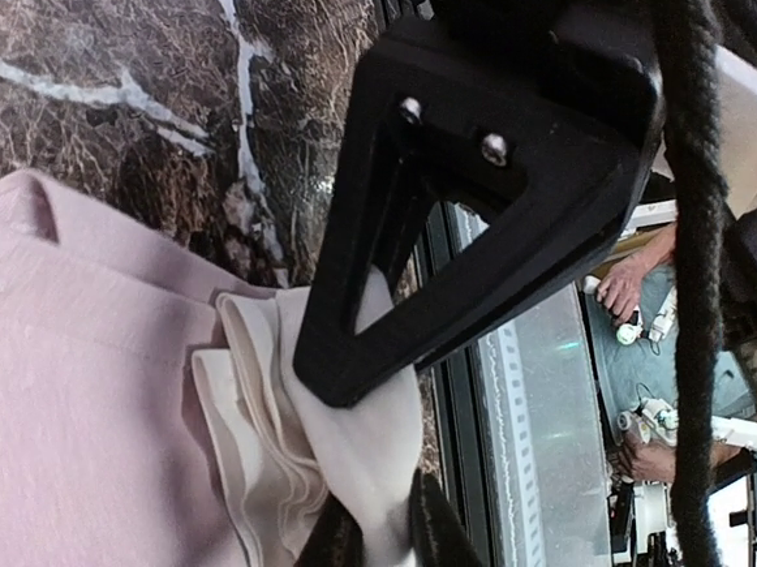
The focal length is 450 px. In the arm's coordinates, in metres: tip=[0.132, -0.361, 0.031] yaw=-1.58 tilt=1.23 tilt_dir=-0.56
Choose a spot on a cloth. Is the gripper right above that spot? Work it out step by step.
Cloth: at (357, 452)
Spot straight below the gripper: (315, 491)
Gap right in the image ≈ -0.019 m, after correcting for the viewing angle (in raw pixels, the point is right of the landing spot)
Gap up in the image ≈ 0.008 m
Image right, in the arm's axes = (cos(yaw), sin(yaw)) = (cos(-1.58), sin(-1.58)) = (-0.009, -1.000)
Image up, in the arm's axes = (-sin(yaw), cos(yaw)) = (1.000, -0.009)
Move = gap right × image right + gap up × image up = -0.019 × (-0.009, -1.000) + 0.008 × (1.000, -0.009) = (0.008, 0.019) m
Target = tip + move = (0.132, -0.361) + (0.008, 0.019) = (0.140, -0.342) m
Distance to move = √(0.008² + 0.019²) = 0.021 m
Lined up (within 0.02 m)? 0.021 ≥ 0.02, so no
